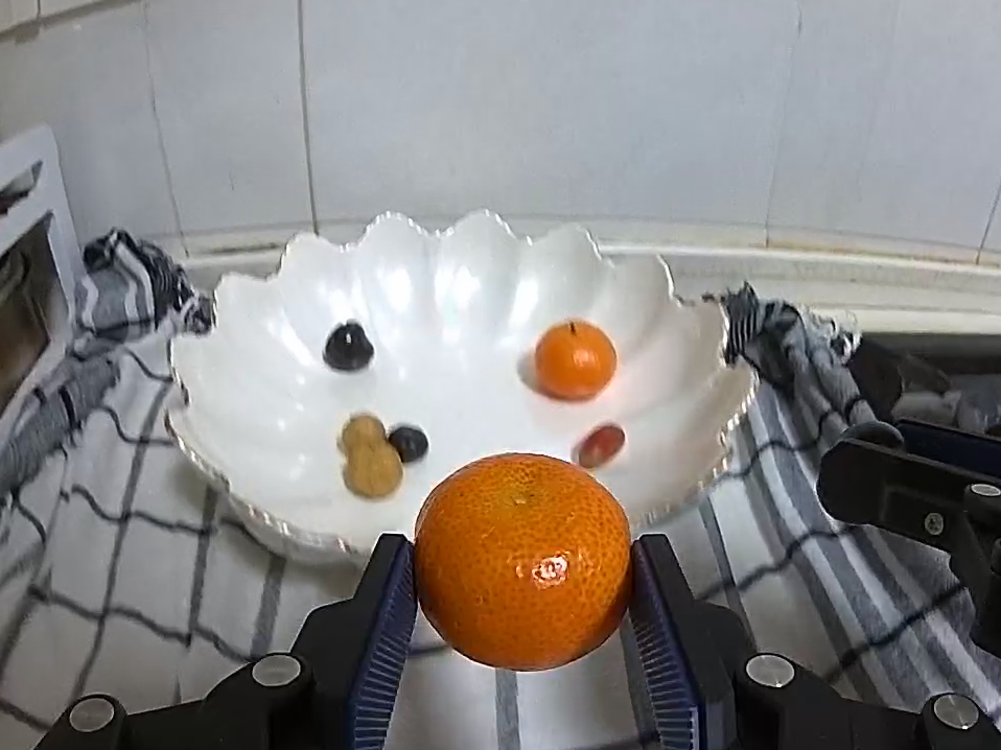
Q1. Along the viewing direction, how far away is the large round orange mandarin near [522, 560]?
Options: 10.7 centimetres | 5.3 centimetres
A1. 10.7 centimetres

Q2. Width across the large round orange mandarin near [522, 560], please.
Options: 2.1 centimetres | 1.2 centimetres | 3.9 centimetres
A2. 3.9 centimetres

